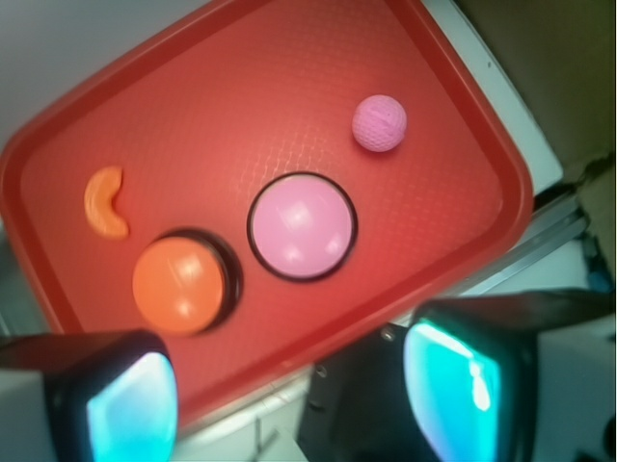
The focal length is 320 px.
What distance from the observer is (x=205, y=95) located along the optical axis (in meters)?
0.27

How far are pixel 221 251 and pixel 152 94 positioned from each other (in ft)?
0.52

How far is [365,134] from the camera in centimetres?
23.0

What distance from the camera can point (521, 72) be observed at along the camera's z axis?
0.25 m

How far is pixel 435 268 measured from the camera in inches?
9.98

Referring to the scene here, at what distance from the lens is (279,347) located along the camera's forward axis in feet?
0.86

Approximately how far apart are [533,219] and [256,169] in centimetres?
23.4

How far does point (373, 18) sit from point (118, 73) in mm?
230

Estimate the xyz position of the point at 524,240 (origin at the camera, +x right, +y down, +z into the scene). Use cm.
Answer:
(19.1, 0.4, 25.1)

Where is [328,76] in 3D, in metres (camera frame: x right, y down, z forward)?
(0.030, -0.136, 0.267)

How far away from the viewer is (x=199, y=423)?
26.4 cm

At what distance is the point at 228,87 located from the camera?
27.2 centimetres

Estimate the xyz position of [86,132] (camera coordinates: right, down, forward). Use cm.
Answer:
(-18.9, -9.5, 28.0)

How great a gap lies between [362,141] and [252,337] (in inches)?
7.09

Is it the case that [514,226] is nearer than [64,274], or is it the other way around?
[514,226]

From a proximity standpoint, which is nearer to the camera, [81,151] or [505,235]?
[505,235]

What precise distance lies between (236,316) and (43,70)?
0.30m

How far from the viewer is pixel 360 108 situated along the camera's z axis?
9.12 inches

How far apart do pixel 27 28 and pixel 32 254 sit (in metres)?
0.24

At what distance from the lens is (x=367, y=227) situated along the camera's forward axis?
0.26 meters
